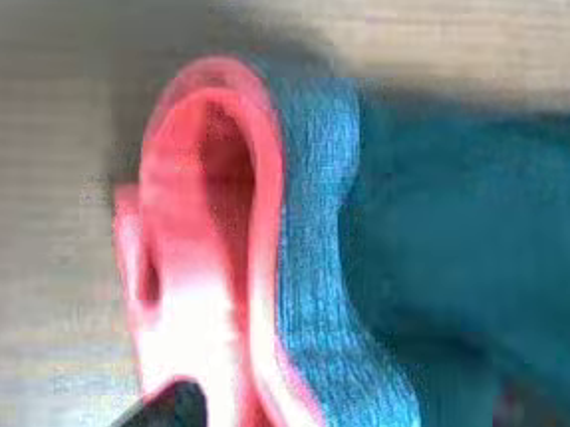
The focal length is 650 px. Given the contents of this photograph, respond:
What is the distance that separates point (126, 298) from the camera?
206mm

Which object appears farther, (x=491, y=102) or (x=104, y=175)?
(x=491, y=102)

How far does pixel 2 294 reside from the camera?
19.5 centimetres

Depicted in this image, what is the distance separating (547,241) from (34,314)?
19.5 centimetres

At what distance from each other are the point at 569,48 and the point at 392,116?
101 mm

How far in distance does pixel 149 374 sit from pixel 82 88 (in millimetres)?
91

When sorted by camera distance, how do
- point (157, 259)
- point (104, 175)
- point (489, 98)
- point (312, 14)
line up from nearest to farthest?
1. point (157, 259)
2. point (104, 175)
3. point (312, 14)
4. point (489, 98)

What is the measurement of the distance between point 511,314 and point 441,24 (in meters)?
0.121

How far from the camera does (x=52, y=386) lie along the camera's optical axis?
7.76 inches

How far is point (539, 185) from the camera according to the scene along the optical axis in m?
0.263

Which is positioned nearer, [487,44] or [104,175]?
[104,175]

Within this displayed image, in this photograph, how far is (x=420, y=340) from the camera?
0.801 ft

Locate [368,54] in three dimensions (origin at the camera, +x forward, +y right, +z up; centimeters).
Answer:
(24.4, 3.2, 6.1)

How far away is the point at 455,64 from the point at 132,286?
154 millimetres

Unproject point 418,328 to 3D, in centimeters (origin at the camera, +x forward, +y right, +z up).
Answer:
(24.5, 5.1, -4.4)

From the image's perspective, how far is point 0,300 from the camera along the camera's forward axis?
195mm

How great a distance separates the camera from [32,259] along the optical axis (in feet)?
0.653

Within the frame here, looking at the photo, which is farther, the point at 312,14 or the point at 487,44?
the point at 487,44

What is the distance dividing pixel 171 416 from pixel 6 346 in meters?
0.129

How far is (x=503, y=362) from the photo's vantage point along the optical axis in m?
0.253

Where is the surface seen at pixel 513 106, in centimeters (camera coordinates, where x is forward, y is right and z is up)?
(26.4, 9.7, 4.5)

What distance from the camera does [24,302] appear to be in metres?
0.197

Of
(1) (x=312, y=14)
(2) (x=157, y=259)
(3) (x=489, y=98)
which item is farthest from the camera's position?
(3) (x=489, y=98)
